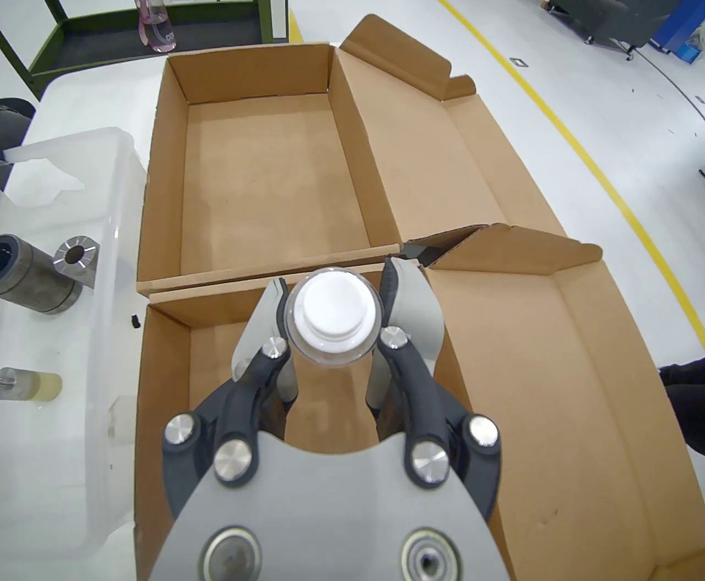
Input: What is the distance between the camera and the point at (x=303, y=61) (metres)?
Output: The depth is 0.344 metres.
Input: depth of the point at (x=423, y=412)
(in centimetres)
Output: Close to 6.7 centimetres.
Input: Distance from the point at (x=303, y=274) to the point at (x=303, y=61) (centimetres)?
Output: 32.7 centimetres or so.
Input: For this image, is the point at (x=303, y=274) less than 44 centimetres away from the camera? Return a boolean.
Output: true
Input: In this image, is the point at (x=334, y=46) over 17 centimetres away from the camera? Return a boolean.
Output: true
